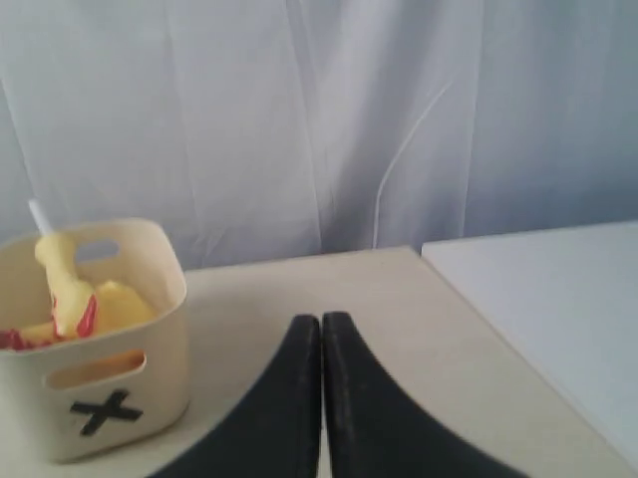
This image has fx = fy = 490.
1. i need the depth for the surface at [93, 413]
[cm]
It's roughly 44 cm from the lens.
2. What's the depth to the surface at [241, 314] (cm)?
I'd estimate 69 cm.
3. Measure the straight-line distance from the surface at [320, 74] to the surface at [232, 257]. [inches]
Just about 15 in.
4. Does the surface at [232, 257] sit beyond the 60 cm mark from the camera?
Yes
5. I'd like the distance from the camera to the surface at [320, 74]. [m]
0.82 m from the camera.
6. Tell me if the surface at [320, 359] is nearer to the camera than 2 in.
No
